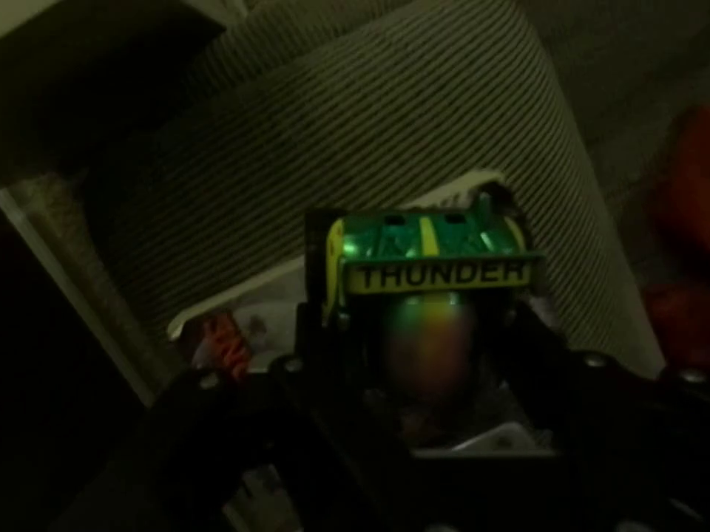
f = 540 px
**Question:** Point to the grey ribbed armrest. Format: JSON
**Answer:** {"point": [353, 125]}

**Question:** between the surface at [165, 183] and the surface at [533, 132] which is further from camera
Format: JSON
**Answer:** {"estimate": "surface at [533, 132]"}

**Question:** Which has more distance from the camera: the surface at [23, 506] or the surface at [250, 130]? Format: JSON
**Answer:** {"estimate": "surface at [23, 506]"}

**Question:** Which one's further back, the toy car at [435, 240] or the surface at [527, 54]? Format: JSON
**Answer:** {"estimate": "surface at [527, 54]"}

